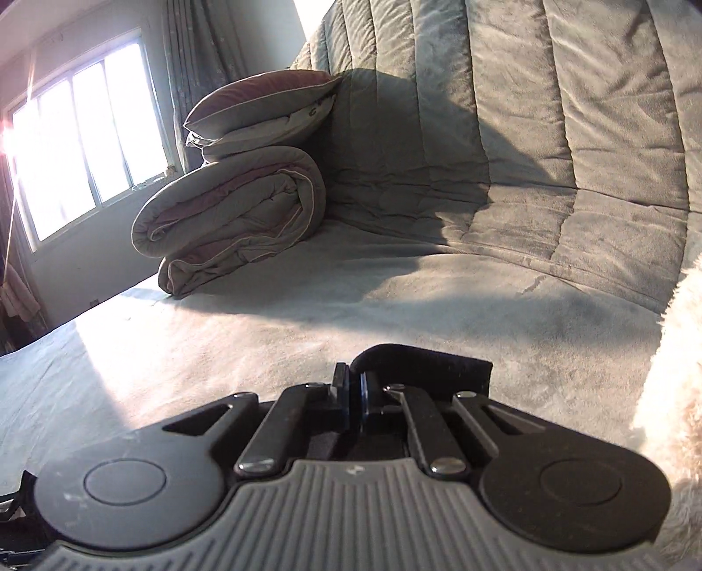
**Please report the distance between the lens and the rolled duvet at column 233, row 220. Use cm.**
76.7

**how far apart pixel column 438, row 276 and the grey bed cover at column 263, row 316
Use cm.**
25.0

**Need to know the nearer one: the grey bed cover at column 263, row 316 or pixel column 306, row 129.**
grey bed cover at column 263, row 316

**Please determine whether pixel column 464, row 103 is closer to the camera than pixel column 529, row 170.**
No.

